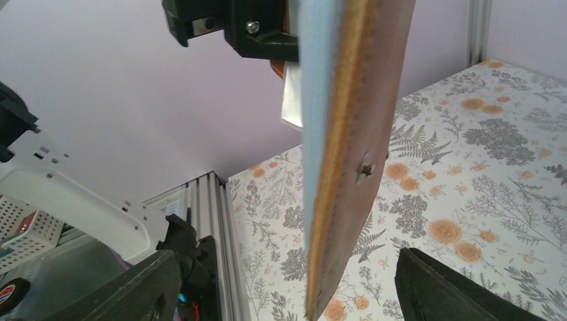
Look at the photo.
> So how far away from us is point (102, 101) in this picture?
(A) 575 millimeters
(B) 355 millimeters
(A) 575 millimeters
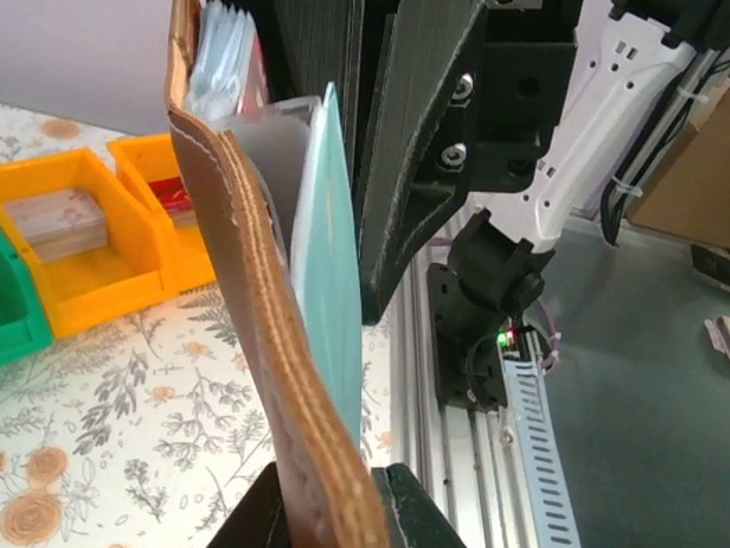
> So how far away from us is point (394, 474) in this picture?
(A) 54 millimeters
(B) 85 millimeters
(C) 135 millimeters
(B) 85 millimeters
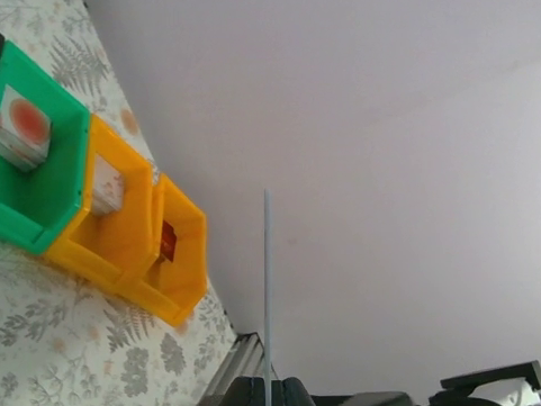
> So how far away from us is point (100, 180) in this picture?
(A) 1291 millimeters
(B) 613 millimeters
(B) 613 millimeters
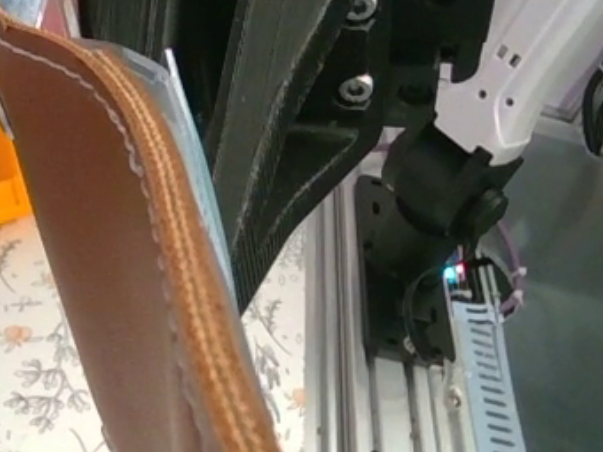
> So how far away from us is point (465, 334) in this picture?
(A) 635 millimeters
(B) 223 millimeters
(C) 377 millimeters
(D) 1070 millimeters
(A) 635 millimeters
